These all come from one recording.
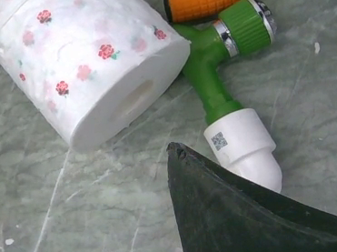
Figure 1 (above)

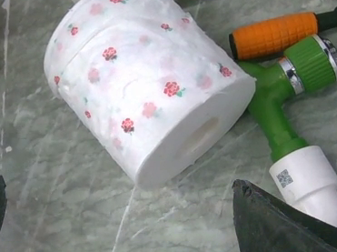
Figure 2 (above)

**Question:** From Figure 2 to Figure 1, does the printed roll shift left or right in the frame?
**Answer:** left

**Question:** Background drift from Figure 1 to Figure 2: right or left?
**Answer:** right

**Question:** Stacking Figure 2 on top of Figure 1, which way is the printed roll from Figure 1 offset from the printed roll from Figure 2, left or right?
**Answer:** left

